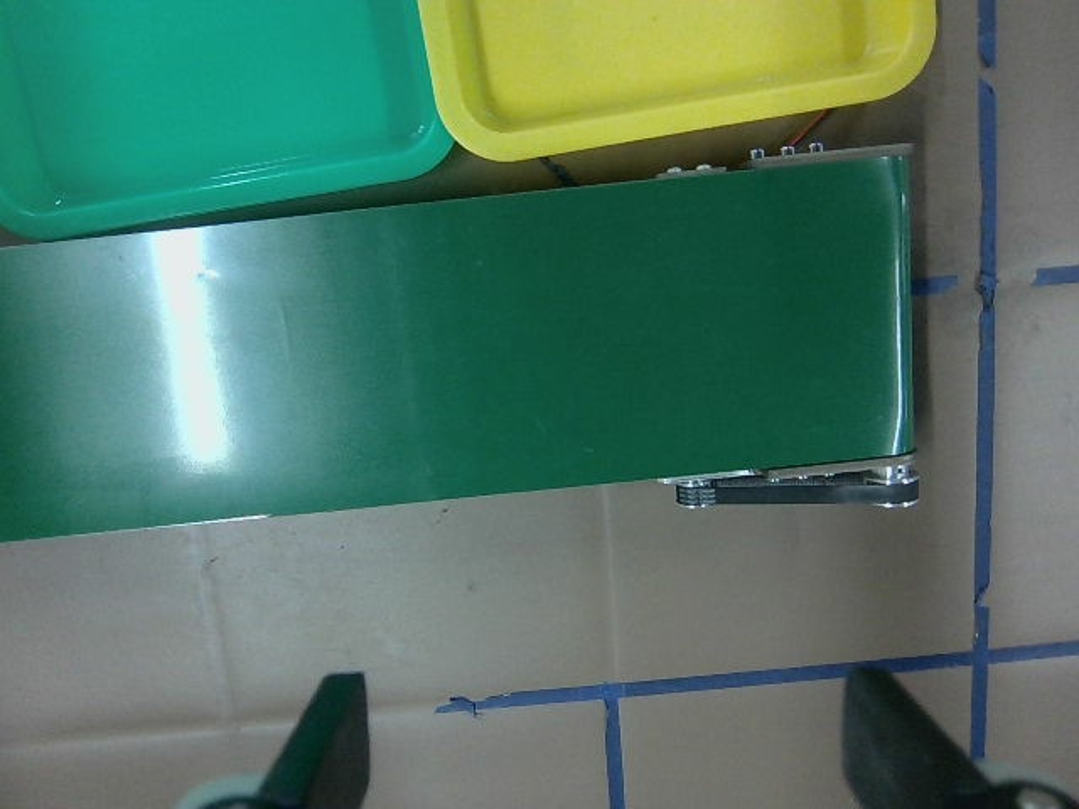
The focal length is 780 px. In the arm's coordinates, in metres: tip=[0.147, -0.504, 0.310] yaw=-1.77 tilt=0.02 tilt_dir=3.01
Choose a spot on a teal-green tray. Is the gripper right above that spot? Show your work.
Teal-green tray: pixel (155, 110)
Where the gripper would land: (567, 465)
Error right in the picture ≈ -0.222 m
Error up in the picture ≈ 0.192 m
Picture right, in the arm's axes = (cos(yaw), sin(yaw)) = (cos(-1.77), sin(-1.77)) = (-0.198, -0.980)
Picture up, in the arm's axes = (-sin(yaw), cos(yaw)) = (0.980, -0.198)
Move = error right × picture right + error up × picture up = -0.222 × (-0.198, -0.980) + 0.192 × (0.980, -0.198) = (0.232, 0.180) m
New position = tip + move = (0.147, -0.504) + (0.232, 0.180) = (0.379, -0.324) m
Distance to move = √(0.232² + 0.180²) = 0.294 m
Lined up (within 0.02 m)? 0.294 ≥ 0.02, so no
